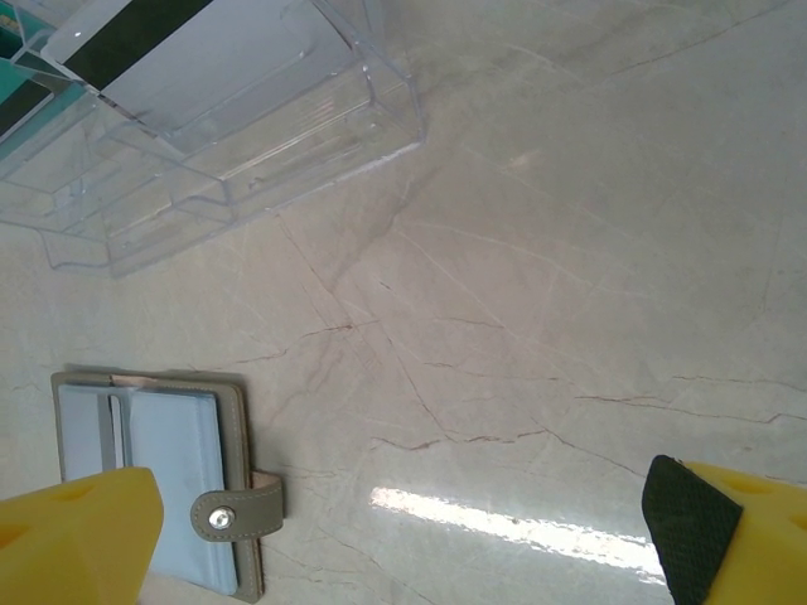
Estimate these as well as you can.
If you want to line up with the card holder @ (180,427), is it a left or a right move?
left
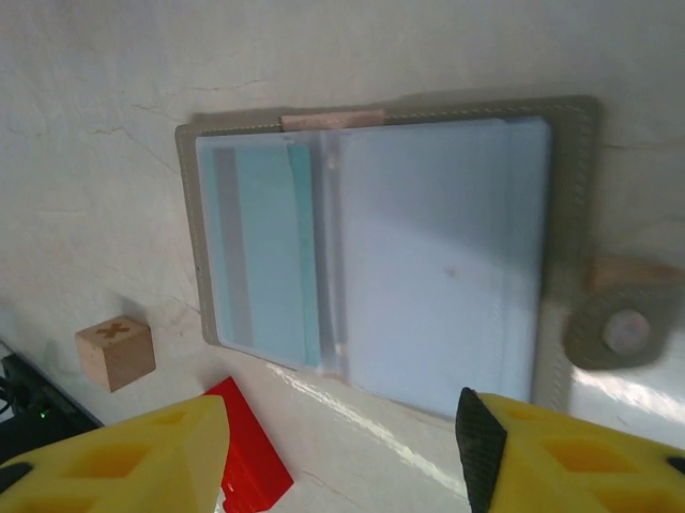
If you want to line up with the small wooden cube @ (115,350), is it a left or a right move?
left
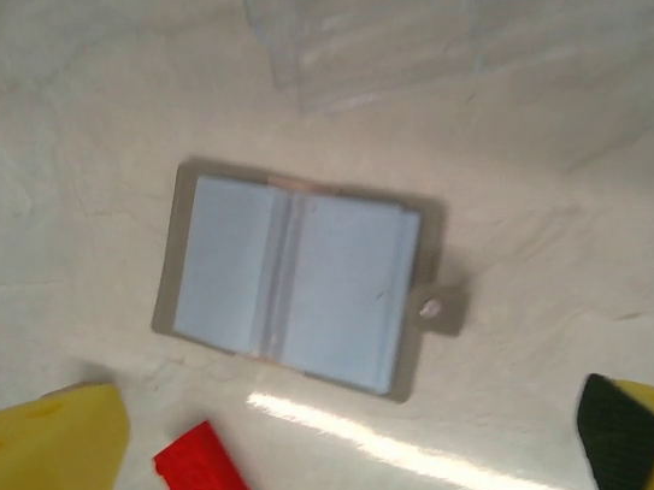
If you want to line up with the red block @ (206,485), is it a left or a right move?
left
